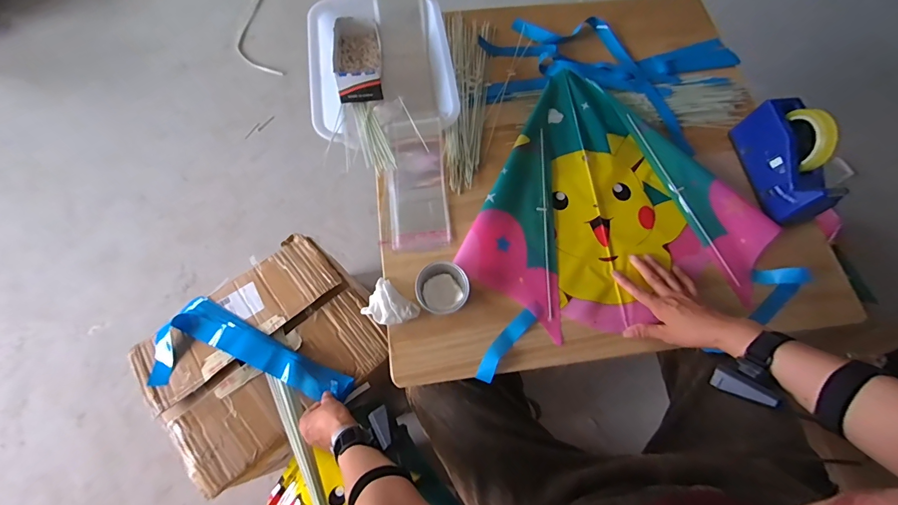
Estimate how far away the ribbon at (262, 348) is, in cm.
75.8
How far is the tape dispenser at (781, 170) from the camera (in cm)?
68.2
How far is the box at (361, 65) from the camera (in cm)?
74.6
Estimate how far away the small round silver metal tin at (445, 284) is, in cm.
61.9
